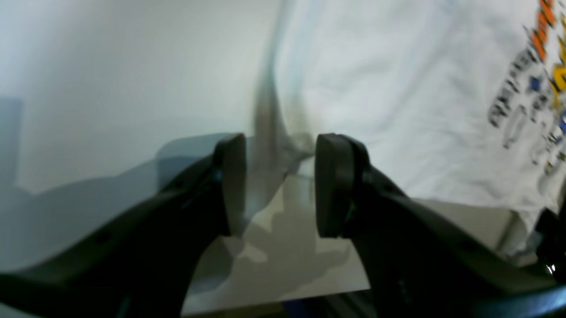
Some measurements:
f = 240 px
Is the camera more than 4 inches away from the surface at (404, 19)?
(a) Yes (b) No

(a)

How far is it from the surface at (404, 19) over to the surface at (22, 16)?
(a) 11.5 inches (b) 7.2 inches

(b)

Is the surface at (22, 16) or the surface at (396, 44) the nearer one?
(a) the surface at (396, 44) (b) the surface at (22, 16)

(b)

